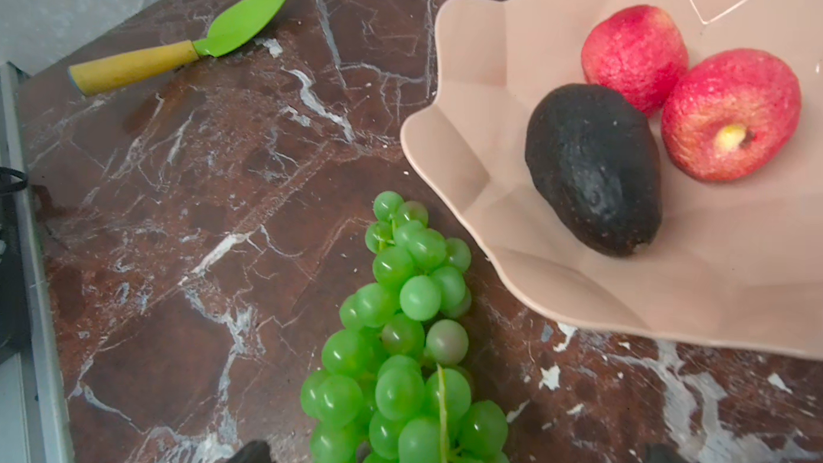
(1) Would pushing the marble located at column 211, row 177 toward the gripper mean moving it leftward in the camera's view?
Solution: no
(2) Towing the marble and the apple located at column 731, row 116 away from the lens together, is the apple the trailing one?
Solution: yes
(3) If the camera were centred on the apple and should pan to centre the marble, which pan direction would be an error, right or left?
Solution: right
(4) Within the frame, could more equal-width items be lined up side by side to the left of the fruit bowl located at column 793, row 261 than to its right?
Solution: yes
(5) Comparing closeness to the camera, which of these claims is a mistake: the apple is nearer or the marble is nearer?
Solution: the marble is nearer
